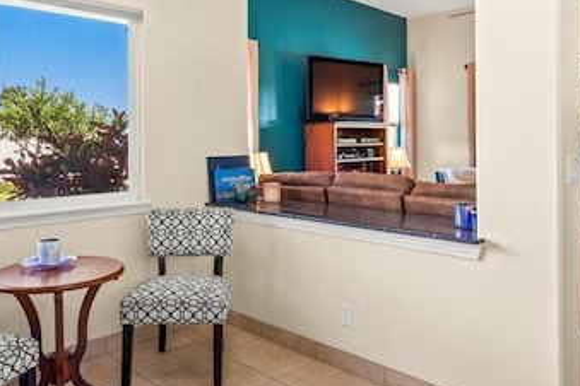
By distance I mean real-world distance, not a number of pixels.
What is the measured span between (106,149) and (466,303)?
2.33 meters

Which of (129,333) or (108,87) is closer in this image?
(129,333)

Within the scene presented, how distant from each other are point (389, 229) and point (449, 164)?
15.5 ft

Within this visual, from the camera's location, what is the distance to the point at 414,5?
20.3ft

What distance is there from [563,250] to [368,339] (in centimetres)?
114

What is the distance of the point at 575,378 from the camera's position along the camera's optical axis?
7.31ft

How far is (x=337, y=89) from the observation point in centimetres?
550

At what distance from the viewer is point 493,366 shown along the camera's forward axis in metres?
2.26

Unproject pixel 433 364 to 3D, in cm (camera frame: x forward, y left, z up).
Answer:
(248, -70, -83)

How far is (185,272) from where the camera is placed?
351 cm

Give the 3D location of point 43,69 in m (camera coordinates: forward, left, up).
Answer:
(2.87, 1.50, 0.76)

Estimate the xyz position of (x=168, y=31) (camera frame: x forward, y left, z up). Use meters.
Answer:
(3.23, 0.84, 1.12)

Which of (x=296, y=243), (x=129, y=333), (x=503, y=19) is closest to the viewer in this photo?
(x=503, y=19)

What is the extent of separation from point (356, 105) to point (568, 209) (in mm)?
3836

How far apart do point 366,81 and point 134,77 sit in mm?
3391

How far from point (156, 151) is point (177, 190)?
1.07 feet

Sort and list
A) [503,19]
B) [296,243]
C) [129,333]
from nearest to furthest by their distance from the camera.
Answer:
[503,19] → [129,333] → [296,243]

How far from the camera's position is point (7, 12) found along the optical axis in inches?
106

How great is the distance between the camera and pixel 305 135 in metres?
5.45

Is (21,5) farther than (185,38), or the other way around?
(185,38)

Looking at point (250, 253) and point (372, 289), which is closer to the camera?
point (372, 289)

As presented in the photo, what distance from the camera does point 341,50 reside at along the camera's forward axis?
586cm

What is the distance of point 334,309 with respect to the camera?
2.88 meters
